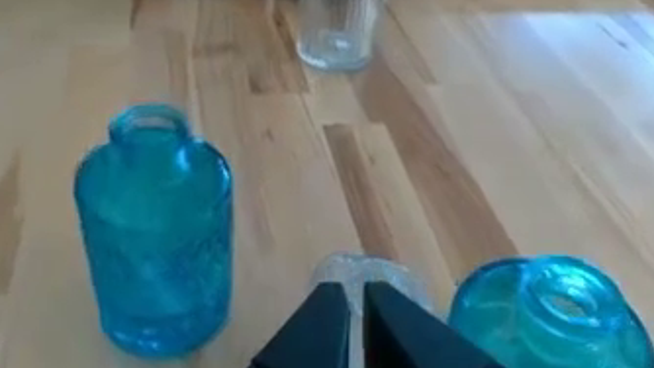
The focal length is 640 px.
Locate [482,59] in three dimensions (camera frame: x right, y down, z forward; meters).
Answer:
(0.127, -0.102, 0.532)

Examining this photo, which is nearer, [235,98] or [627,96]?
[235,98]

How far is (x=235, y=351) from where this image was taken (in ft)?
0.954

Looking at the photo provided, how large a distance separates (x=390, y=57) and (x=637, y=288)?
0.259 metres

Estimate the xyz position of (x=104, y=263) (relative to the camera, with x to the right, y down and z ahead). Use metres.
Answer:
(-0.089, 0.032, 0.251)

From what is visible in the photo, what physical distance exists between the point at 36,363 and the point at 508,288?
203 millimetres

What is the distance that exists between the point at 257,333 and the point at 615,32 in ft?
1.538

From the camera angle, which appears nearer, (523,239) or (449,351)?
(449,351)

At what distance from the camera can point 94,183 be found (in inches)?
9.54

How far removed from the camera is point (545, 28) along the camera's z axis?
0.589 meters

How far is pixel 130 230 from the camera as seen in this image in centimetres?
23.7

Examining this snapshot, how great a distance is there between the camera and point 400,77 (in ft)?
1.627

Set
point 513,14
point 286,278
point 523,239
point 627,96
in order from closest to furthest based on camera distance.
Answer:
point 286,278 → point 523,239 → point 627,96 → point 513,14

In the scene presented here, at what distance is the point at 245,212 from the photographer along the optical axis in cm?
36.3

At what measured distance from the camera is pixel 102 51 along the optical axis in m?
0.481

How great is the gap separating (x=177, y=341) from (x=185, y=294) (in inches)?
1.11

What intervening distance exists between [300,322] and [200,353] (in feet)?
0.711

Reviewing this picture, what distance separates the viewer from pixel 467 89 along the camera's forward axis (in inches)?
19.42

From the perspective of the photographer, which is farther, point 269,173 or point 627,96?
point 627,96

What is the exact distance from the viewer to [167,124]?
25.2 cm

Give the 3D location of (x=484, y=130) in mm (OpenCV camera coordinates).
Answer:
(110, -37, 453)

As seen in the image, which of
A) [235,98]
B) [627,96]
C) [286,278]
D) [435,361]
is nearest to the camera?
[435,361]

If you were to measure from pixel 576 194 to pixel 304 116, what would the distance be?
18.4 centimetres
